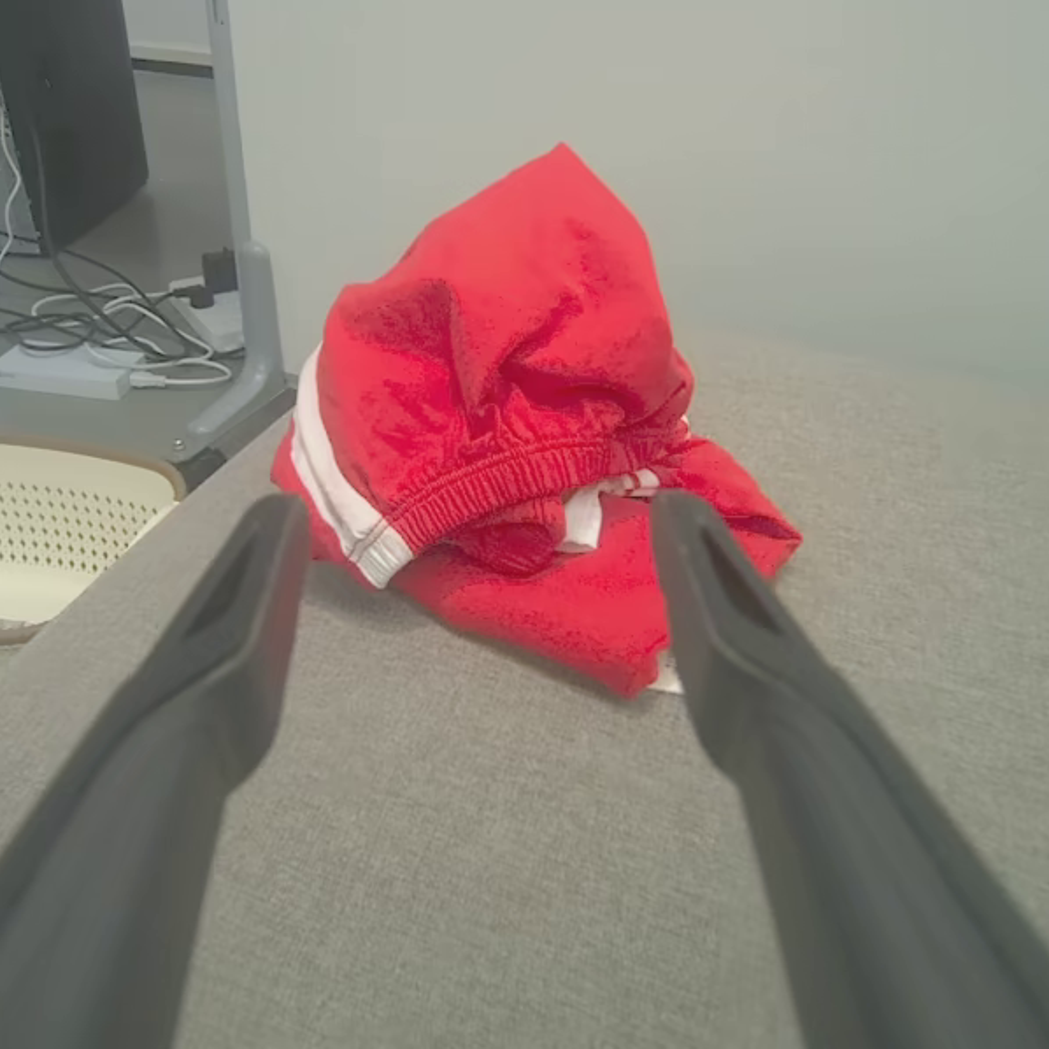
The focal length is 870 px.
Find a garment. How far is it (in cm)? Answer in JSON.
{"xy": [511, 437], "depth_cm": 28.8}
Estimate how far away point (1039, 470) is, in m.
0.392
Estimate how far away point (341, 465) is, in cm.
29.9
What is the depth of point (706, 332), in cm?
53.3
